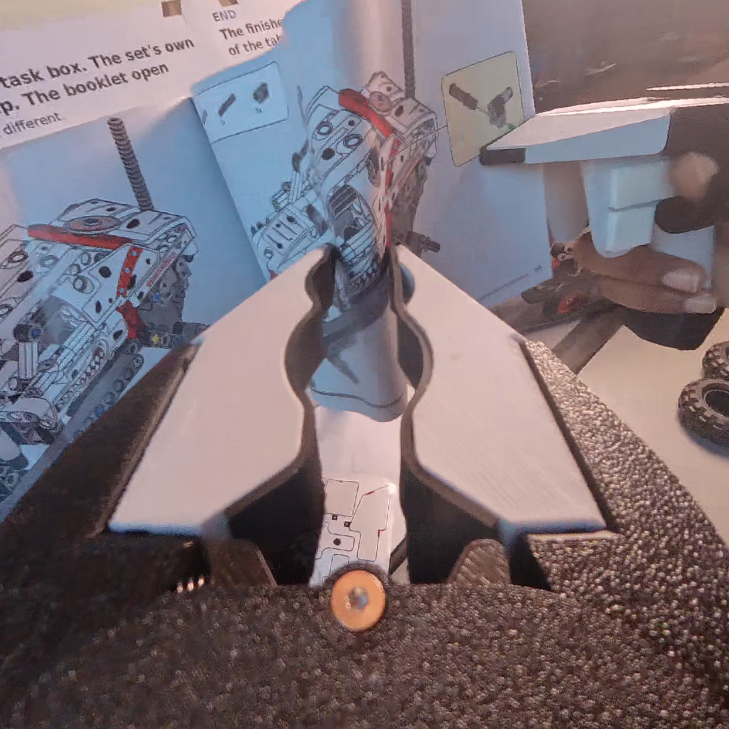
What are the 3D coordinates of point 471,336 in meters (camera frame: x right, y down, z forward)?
(0.022, -0.007, 0.098)

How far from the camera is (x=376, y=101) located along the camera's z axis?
132mm

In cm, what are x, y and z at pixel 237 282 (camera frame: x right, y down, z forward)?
(-5.4, -3.7, 19.8)

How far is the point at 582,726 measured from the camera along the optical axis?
0.158 ft

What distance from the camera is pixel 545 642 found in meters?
0.05

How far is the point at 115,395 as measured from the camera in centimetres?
17.5

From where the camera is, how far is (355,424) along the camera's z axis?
0.40 metres

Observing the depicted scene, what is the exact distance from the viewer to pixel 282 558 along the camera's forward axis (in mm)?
314

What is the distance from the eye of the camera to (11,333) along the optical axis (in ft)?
0.51

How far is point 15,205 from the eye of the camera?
0.488ft

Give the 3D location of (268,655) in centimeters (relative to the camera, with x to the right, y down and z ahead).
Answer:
(-1.0, 2.8, 5.2)

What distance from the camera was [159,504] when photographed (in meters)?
0.07
